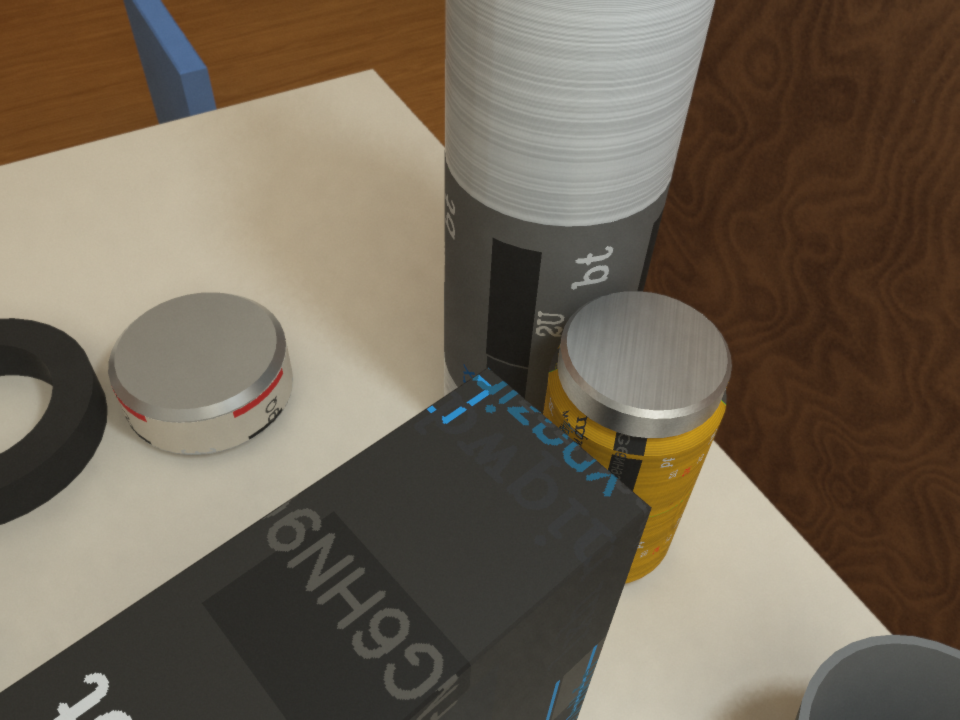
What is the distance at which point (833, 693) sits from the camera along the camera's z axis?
0.974ft

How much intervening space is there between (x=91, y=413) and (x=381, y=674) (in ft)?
0.923

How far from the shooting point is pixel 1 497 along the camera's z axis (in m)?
0.376

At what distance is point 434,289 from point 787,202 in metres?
0.326

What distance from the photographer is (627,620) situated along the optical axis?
1.203 feet

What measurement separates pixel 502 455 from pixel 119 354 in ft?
0.860

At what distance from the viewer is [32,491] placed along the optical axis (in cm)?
38.5

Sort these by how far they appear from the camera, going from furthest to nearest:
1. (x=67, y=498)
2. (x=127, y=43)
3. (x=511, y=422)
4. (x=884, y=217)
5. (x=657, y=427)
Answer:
(x=127, y=43) → (x=884, y=217) → (x=67, y=498) → (x=657, y=427) → (x=511, y=422)

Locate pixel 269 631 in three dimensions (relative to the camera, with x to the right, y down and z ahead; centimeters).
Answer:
(-4.7, 6.0, 18.9)

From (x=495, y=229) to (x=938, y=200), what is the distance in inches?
14.99

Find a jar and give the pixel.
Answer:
(642, 401)

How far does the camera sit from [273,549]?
0.202 m

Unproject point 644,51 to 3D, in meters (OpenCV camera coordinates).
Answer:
(0.049, -0.092, 0.253)

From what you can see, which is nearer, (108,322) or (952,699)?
(952,699)

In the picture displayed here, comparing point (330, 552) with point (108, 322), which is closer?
point (330, 552)

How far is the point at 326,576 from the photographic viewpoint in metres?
0.198

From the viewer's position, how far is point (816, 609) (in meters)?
0.373

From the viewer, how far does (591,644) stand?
264 mm
